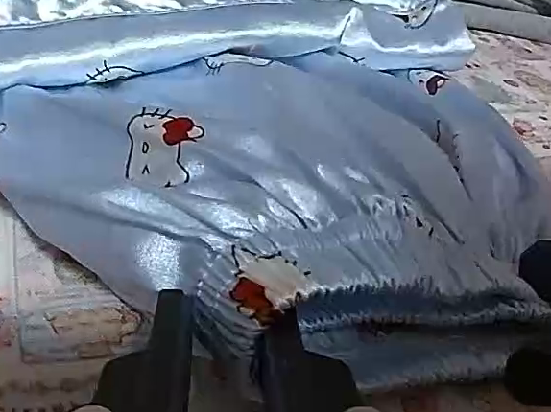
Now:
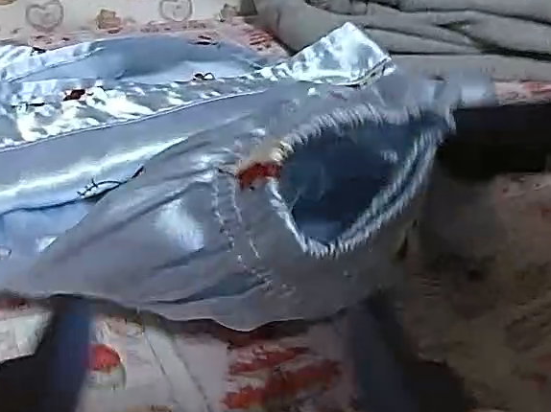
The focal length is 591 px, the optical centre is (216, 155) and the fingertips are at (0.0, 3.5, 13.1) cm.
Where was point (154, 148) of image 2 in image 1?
[175, 39]
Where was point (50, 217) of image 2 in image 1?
[54, 97]
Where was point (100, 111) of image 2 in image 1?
[127, 2]
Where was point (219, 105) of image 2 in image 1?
[255, 9]
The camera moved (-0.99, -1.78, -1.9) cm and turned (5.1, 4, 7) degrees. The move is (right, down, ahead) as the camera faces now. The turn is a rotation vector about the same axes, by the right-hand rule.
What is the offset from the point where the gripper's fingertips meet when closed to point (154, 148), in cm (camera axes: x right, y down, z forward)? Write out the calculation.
Same point in image 1: (175, 39)
Lens distortion: small
Without the rotation = (175, 39) rotated by (-5.1, -4, -7) degrees = (124, 100)
Disparity in y = 100 − 148 = -48 px
Pixels from centre = 100 − 155 = -55 px
Depth = (focal length × move down − pixels from centre × move ahead) ÷ disparity = (591 × (-1.78) − (-55) × (-1.9)) ÷ (-48) = (-1051.98 − 104.5) ÷ (-48) = -1156.48 ÷ (-48) = 24.1 cm
Right of the camera = (x − centre x) × depth ÷ focal length = (154 − 216) × 24.1 ÷ 591 = -2.5 cm
Down from the camera = (y − centre y) × depth ÷ focal length = (148 − 155) × 24.1 ÷ 591 = -0.3 cm
From the fingertips = (right, down, depth) − fingertips = (-2.5, -0.3, 24.1) − (0.0, 3.5, 13.1) = (-2.5, -3.8, 11.0) cm
Between the fingers? no
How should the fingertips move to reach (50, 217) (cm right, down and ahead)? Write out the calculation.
Same point in image 1: (54, 97)
Lens distortion: small
Without the rotation = (54, 97) rotated by (-5.1, -4, -7) degrees = (7, 172)
Disparity in y = 172 − 217 = -45 px
Pixels from centre = 172 − 155 = 17 px
Depth = (focal length × move down − pixels from centre × move ahead) ÷ disparity = (591 × (-1.78) − 17 × (-1.9)) ÷ (-45) = (-1051.98 − (-32.3)) ÷ (-45) = -1019.68 ÷ (-45) = 22.7 cm
Right of the camera ≈ -6.6 cm
Down from the camera ≈ 2.5 cm
From the fingertips = (right, down, depth) − fingertips = (-6.6, 2.5, 22.7) − (0.0, 3.5, 13.1) = (-6.6, -1.0, 9.6) cm
Between the fingers? no
